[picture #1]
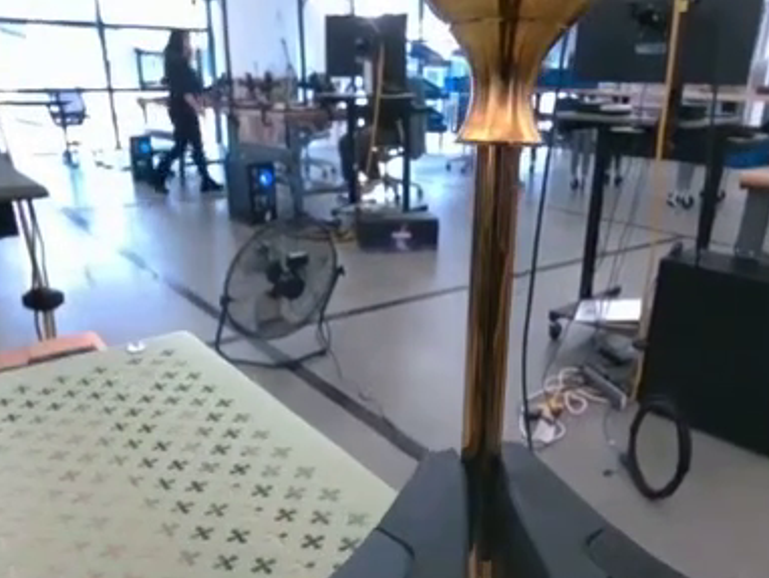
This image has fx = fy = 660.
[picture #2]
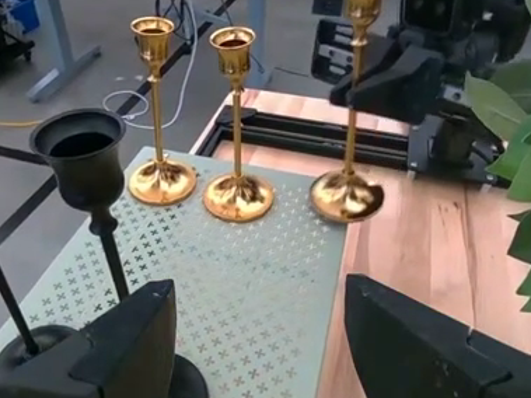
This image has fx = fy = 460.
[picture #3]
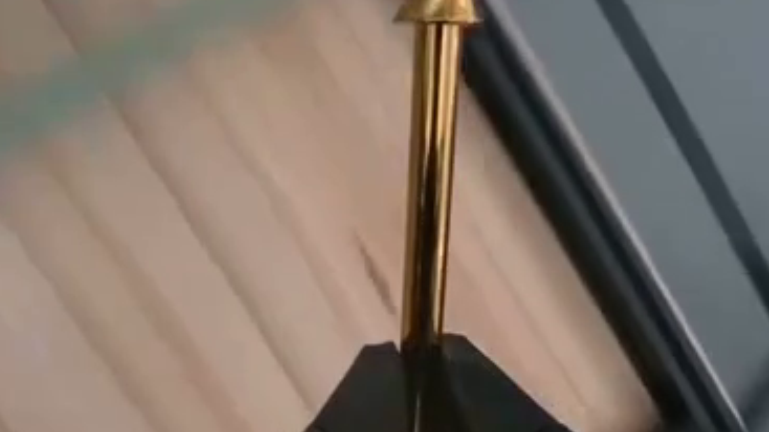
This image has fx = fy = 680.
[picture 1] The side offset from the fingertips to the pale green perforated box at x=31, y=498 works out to 13.8 cm to the left.
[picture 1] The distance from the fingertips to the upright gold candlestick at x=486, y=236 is 4.0 cm.
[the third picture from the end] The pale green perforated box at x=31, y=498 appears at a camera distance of 21.9 cm.
